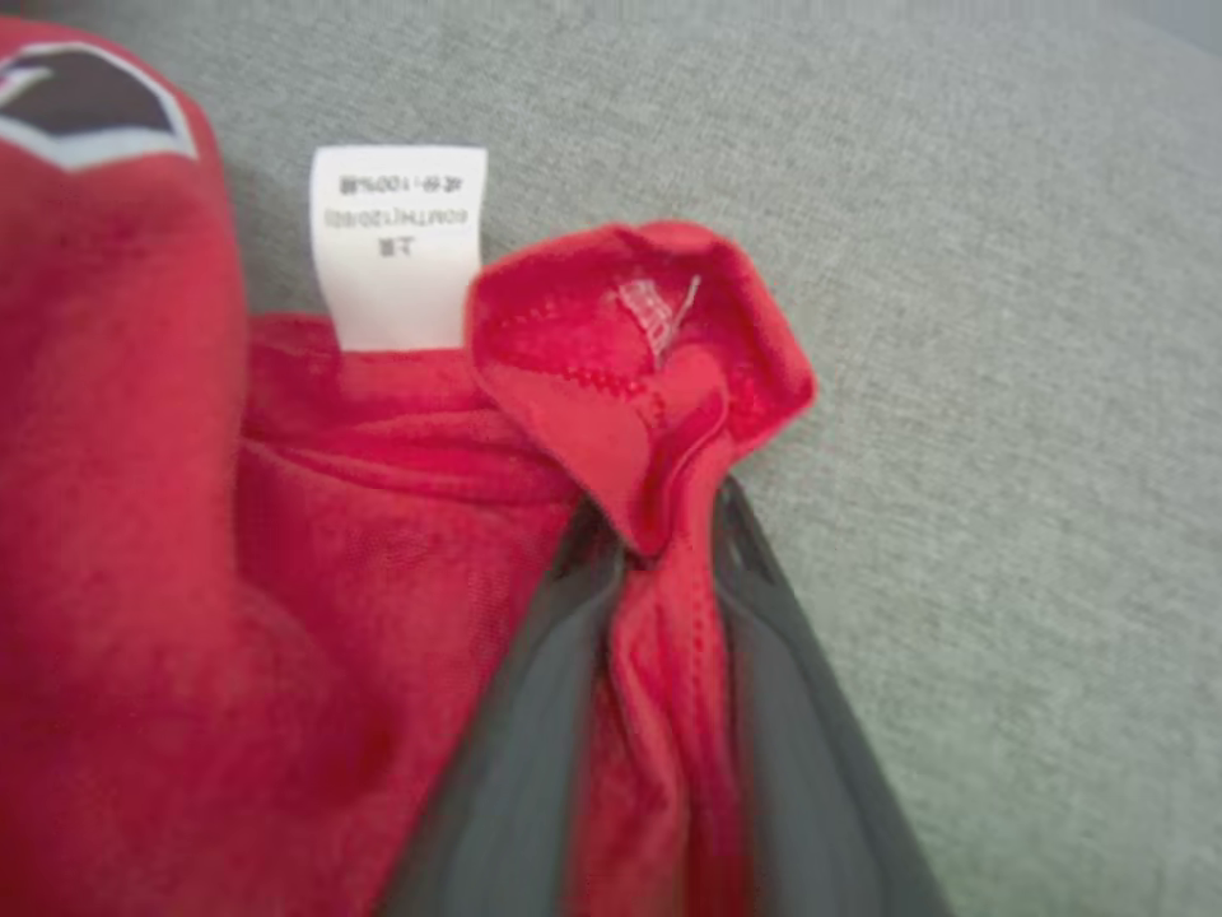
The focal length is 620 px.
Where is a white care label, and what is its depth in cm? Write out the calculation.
Pixel: (397, 195)
Edges: (398, 147), (398, 349)
Apparent size = 349 − 147 = 202 px
Actual size ≈ 2.8 cm
Distance from the camera = focal length × actual size / apparent size = 620 × 2.8 / 202 = 8.6 cm
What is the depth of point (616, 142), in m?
0.117
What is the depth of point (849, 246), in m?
0.116
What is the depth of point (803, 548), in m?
0.095
